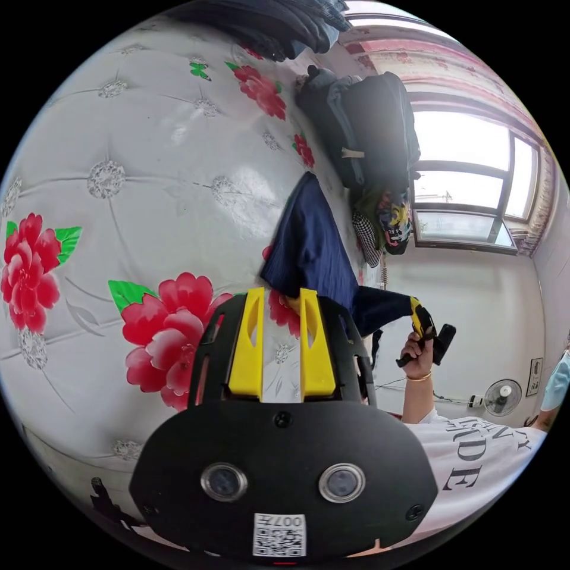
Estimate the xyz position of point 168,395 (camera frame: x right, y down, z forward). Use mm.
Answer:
(-123, 114, 126)

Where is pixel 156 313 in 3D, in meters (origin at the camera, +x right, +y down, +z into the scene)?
(-0.121, 0.025, 0.128)

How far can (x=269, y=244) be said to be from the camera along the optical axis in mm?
250

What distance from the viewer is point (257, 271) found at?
0.761 feet

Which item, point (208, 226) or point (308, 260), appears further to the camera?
point (308, 260)

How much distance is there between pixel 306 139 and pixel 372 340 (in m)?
1.488

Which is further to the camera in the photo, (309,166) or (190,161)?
(309,166)

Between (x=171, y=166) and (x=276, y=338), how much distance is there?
27.7cm

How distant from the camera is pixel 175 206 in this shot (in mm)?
137

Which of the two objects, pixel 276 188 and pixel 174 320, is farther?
pixel 276 188

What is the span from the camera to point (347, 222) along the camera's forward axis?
59.9 centimetres

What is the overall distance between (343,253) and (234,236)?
41.2 cm

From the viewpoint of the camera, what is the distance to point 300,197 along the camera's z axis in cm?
29.7

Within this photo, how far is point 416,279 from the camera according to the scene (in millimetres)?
1871

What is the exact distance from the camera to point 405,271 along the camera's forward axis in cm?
200.6

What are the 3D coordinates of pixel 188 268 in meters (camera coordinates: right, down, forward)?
(-0.098, -0.018, 0.154)

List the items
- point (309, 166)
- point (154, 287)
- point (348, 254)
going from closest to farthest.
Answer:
point (154, 287) < point (309, 166) < point (348, 254)

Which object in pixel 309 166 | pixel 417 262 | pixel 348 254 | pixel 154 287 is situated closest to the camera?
pixel 154 287

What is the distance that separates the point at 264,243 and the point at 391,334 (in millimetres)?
2200

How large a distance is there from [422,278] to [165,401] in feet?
8.618

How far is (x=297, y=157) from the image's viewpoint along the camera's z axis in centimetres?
31.2

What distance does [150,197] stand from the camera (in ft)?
0.377
